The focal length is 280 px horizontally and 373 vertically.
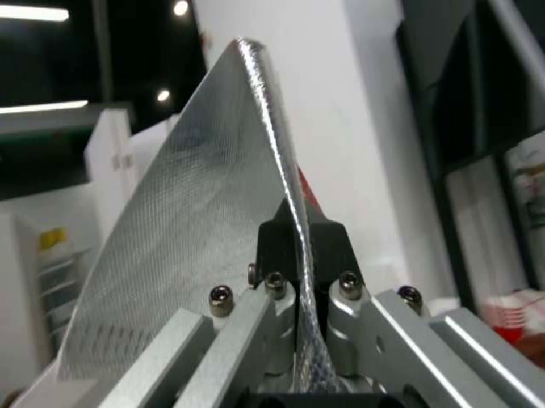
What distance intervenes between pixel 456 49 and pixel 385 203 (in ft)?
1.457

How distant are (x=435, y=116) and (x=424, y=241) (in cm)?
32.0

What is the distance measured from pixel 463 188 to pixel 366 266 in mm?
440

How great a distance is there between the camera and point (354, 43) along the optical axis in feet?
3.149

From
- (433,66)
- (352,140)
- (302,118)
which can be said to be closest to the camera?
(433,66)

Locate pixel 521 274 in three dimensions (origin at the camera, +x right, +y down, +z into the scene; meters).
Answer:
(1.030, 0.217, 1.137)

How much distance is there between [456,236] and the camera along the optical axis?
2.874 ft

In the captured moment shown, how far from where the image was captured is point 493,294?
1.026 metres

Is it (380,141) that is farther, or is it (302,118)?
(302,118)

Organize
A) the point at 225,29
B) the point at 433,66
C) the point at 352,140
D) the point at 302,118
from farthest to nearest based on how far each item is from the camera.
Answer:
the point at 225,29, the point at 302,118, the point at 352,140, the point at 433,66

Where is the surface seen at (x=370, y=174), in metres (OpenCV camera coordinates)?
(0.336, -0.079, 0.955)

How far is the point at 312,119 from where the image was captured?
116.3 cm

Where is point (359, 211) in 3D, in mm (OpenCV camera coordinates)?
(309, 18, 1001)

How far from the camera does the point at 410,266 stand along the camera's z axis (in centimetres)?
88.8

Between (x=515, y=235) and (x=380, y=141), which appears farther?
(x=515, y=235)

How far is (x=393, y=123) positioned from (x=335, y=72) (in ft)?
0.842

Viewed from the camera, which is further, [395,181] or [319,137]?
[319,137]

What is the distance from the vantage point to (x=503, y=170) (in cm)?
115.0

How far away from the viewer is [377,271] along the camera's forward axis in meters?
0.952

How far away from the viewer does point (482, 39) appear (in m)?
0.986

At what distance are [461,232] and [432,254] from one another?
144mm

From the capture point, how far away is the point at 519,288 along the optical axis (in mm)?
1118

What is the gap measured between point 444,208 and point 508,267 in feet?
1.625
